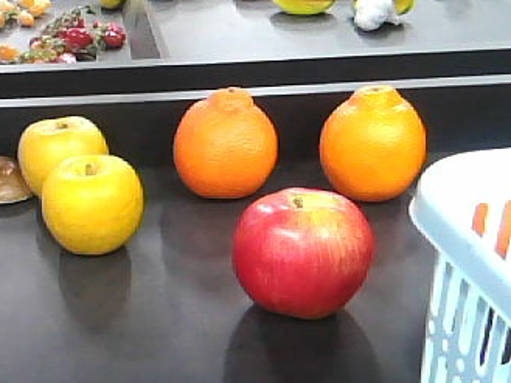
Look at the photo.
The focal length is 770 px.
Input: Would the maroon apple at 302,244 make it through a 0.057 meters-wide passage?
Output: No
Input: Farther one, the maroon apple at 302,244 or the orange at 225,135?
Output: orange
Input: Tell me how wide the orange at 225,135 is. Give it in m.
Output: 0.090
